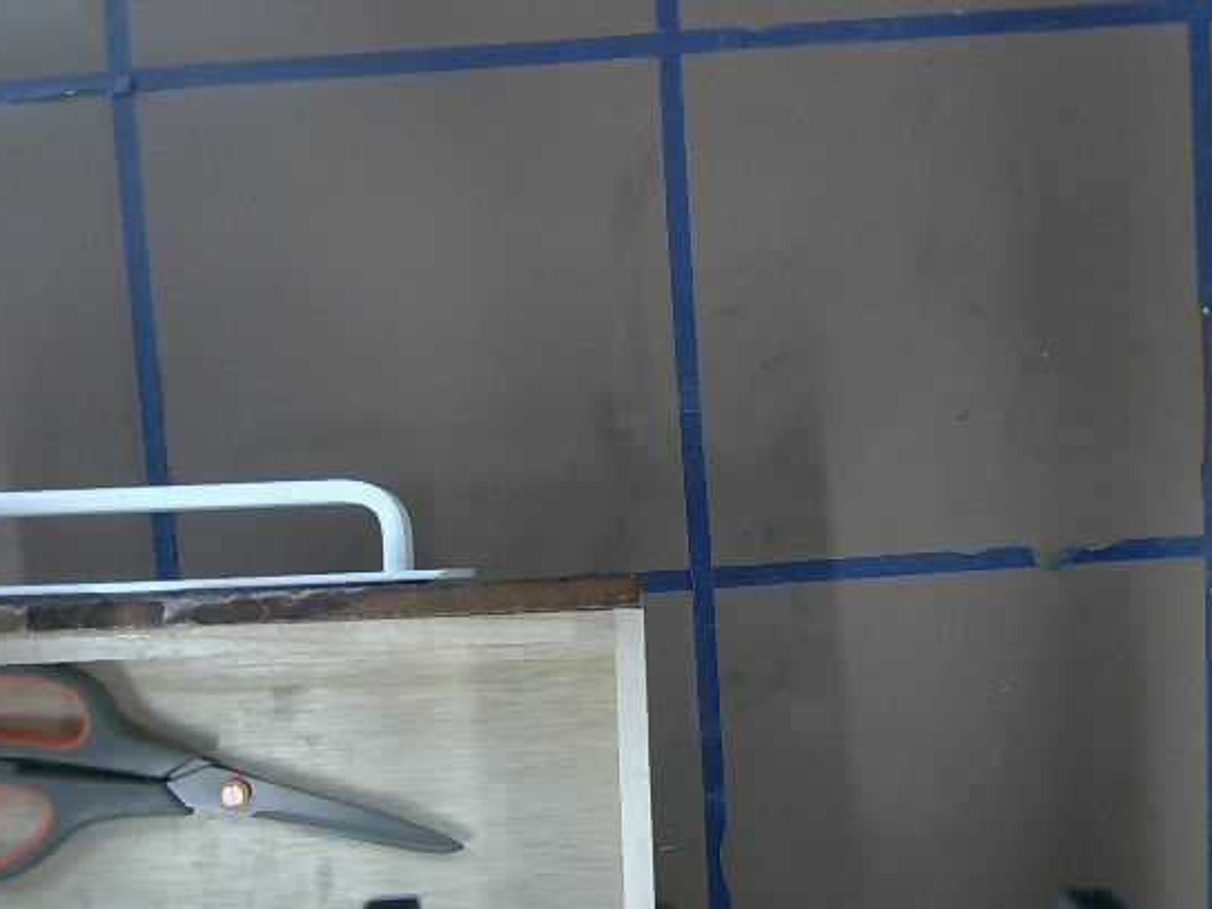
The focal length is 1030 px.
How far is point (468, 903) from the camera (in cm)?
36.6
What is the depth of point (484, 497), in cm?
47.3
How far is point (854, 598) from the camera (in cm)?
48.0
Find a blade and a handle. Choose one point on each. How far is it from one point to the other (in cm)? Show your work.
Blade: at (206, 785), depth: about 36.1 cm
Handle: at (3, 814), depth: about 36.1 cm
Difference across the image: about 7.3 cm
Depth difference = 36.1 - 36.1 = 0.0 cm
Total distance = sqrt(difference across the image^2 + depth difference^2) = sqrt(7.3^2 + 0.0^2) = 7.3 cm
